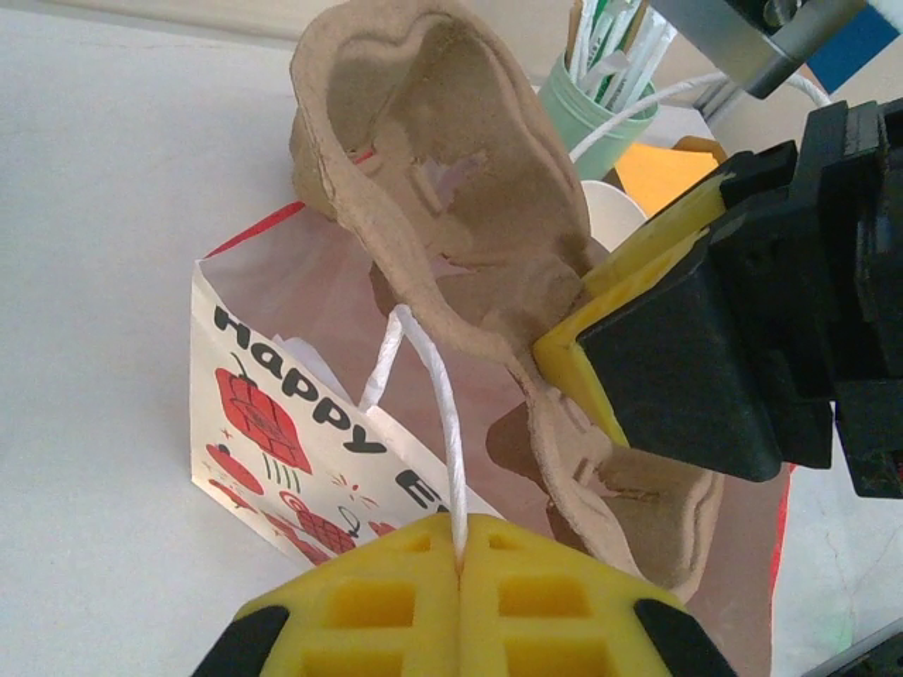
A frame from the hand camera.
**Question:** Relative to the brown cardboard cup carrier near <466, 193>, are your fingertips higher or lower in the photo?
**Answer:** Lower.

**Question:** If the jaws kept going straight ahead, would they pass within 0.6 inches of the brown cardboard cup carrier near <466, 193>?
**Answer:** No.

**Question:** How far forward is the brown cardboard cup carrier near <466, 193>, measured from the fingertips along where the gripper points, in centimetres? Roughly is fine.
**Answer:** About 14 centimetres.

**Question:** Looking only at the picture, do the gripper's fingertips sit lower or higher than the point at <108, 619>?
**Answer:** Higher.

